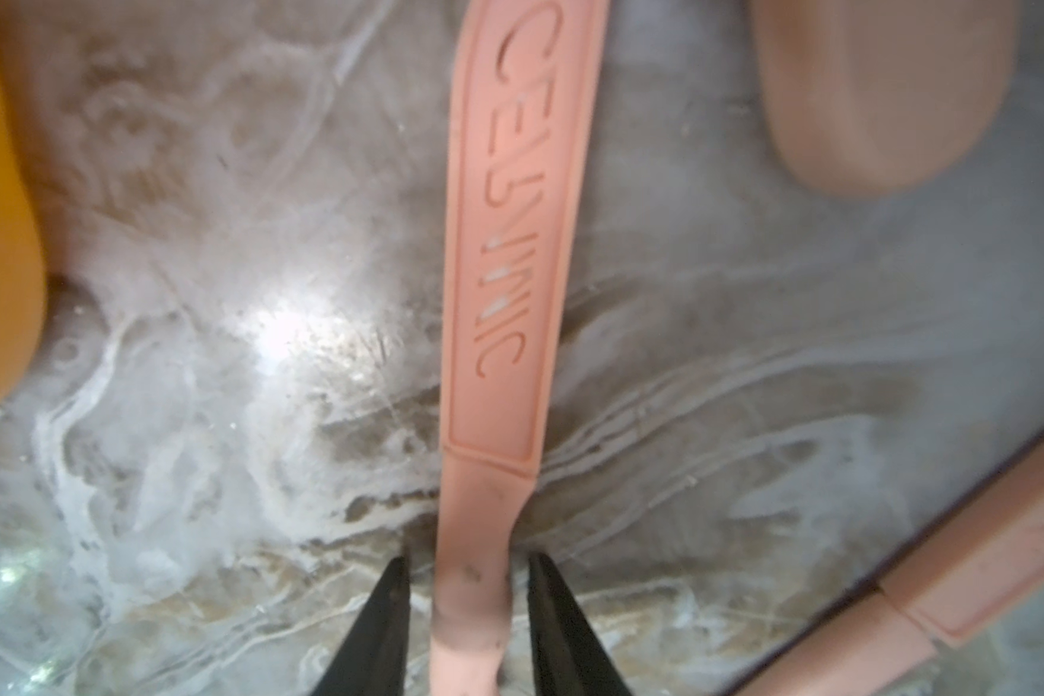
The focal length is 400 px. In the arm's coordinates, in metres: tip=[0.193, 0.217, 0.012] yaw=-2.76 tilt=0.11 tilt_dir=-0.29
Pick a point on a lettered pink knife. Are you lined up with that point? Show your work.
Lettered pink knife: pixel (502, 245)
Where the gripper would land: (474, 578)
Error right in the picture ≈ 0.004 m
Error up in the picture ≈ 0.074 m
Picture right, in the arm's axes = (cos(yaw), sin(yaw)) = (cos(-2.76), sin(-2.76)) = (-0.928, -0.372)
Picture up, in the arm's axes = (-sin(yaw), cos(yaw)) = (0.372, -0.928)
Move = error right · picture right + error up · picture up = 0.004 · (-0.928, -0.372) + 0.074 · (0.372, -0.928) = (0.024, -0.070) m
Goal = tip + move = (0.193, 0.217) + (0.024, -0.070) = (0.217, 0.147) m
Distance to move = √(0.024² + (-0.070)²) = 0.074 m
Lined up (within 0.02 m)? 0.074 ≥ 0.02, so no
